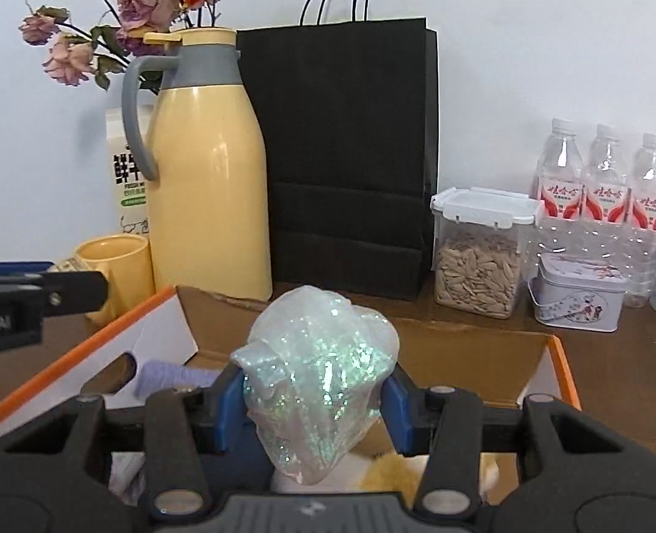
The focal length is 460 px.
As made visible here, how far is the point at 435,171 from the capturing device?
1.755 ft

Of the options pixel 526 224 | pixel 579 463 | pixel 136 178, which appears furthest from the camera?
pixel 136 178

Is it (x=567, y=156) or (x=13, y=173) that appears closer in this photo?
(x=567, y=156)

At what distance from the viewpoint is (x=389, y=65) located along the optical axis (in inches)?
18.37

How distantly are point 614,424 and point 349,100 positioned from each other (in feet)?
1.426

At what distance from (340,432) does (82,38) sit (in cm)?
60.7

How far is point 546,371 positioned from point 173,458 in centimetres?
30.0

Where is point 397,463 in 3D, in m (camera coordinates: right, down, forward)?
(0.034, 0.097, 0.208)

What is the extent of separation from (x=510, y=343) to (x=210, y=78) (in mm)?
377

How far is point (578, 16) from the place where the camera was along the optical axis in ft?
1.508

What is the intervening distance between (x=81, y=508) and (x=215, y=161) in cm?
42.2

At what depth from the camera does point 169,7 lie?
456 mm

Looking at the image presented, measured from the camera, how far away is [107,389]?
1.012 ft

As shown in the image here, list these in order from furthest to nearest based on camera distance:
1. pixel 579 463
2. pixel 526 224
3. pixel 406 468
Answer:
pixel 526 224, pixel 406 468, pixel 579 463

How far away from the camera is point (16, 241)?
1010 mm

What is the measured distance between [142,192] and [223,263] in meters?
0.199

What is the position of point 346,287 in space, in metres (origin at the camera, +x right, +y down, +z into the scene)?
(0.024, 0.027, 0.574)

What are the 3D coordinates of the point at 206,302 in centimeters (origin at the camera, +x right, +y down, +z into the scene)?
(-10.9, 3.3, 39.7)

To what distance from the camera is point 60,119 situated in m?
0.817

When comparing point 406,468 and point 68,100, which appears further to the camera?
point 68,100

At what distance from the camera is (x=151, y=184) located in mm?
449

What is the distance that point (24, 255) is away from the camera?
1013mm

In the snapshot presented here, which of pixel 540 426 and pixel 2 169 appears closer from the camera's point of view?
pixel 540 426
